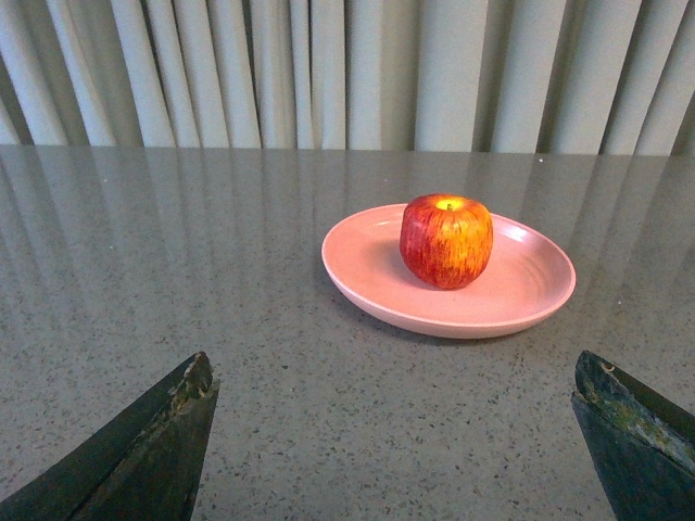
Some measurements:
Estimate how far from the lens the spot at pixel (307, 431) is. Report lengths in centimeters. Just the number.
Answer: 22.0
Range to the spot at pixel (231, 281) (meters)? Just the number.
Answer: 0.348
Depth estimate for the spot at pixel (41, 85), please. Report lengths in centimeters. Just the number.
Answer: 67.5
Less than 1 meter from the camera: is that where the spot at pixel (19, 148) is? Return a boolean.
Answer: true
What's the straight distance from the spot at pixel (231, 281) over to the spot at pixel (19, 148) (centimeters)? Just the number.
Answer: 59.7
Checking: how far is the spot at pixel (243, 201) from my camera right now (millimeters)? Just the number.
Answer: 513
